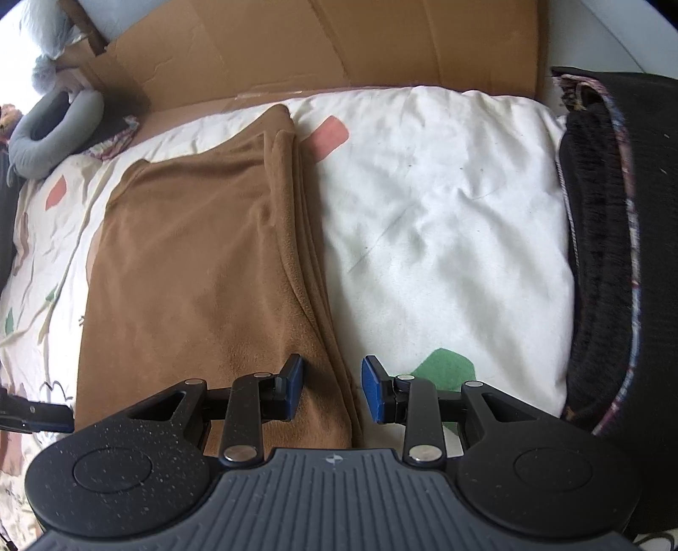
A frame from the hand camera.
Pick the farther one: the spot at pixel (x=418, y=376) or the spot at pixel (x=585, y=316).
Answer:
The spot at pixel (x=418, y=376).
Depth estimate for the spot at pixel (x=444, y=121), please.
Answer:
Roughly 24.2 centimeters.
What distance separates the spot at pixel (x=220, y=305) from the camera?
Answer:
Roughly 22.0 centimeters.
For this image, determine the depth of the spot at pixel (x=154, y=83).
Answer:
Roughly 47.2 centimeters.
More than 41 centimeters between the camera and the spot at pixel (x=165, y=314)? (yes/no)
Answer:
No.
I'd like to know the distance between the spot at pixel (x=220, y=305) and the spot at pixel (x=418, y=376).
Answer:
Roughly 14.6 centimeters.
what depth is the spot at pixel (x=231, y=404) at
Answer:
Roughly 7.1 centimeters.
